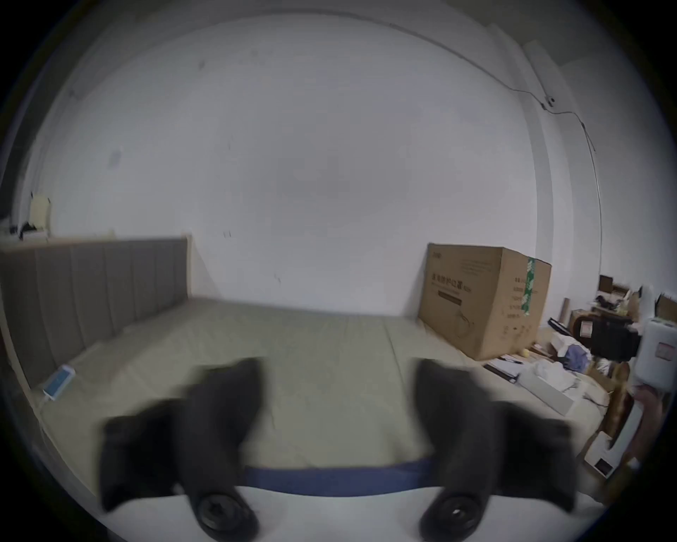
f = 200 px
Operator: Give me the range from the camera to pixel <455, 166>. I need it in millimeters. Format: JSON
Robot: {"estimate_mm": 1176}
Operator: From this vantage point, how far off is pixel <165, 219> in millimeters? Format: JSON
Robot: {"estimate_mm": 966}
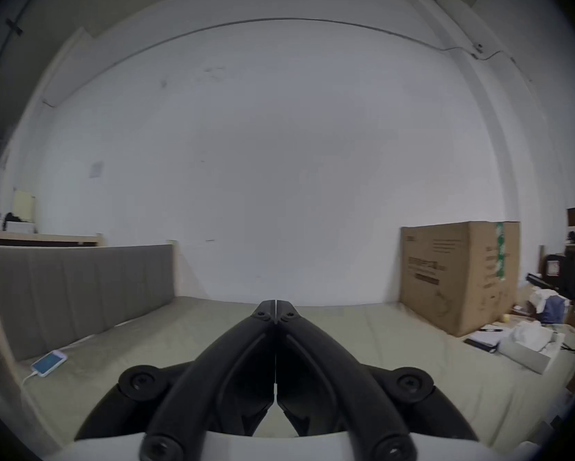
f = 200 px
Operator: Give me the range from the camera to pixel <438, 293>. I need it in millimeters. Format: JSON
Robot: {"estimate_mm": 747}
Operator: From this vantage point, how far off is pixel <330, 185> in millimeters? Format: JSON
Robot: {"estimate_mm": 1193}
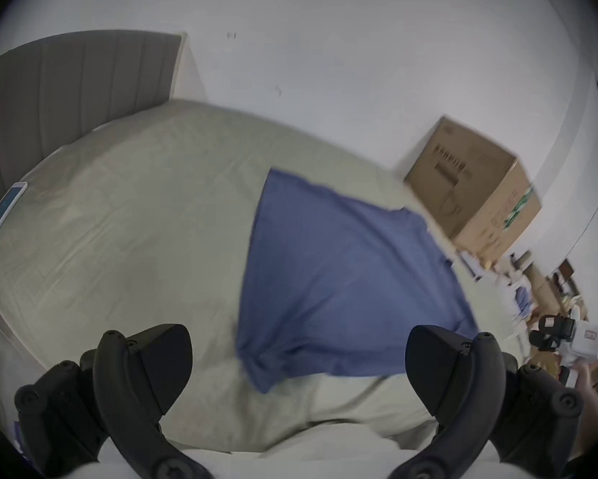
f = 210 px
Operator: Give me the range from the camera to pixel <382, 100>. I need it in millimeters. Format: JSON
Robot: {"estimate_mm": 878}
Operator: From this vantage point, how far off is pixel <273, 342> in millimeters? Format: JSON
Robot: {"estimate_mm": 232}
